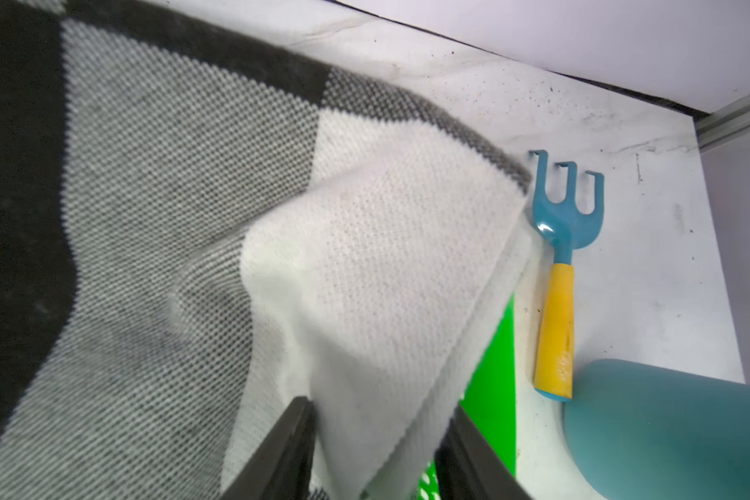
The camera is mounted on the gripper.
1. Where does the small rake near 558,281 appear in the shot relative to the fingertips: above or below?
Above.
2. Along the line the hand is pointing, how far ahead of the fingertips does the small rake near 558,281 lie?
145 millimetres.
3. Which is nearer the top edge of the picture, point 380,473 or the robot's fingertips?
The robot's fingertips.
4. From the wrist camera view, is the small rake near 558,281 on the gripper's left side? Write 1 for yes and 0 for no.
0
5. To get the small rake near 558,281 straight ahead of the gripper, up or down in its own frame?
Down.
